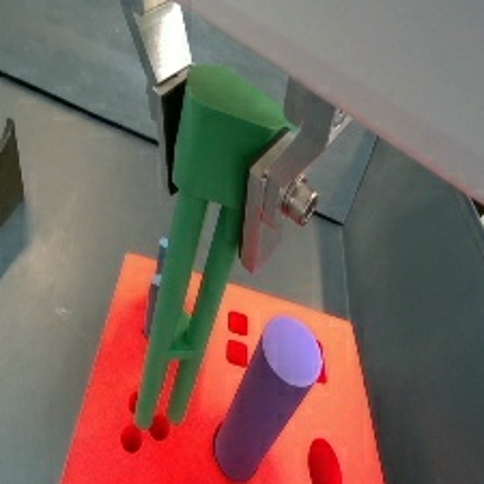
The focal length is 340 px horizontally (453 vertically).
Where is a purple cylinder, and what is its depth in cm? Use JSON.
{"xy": [287, 362], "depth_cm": 16.7}
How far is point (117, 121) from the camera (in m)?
0.508
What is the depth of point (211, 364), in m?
0.275
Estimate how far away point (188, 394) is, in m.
0.191
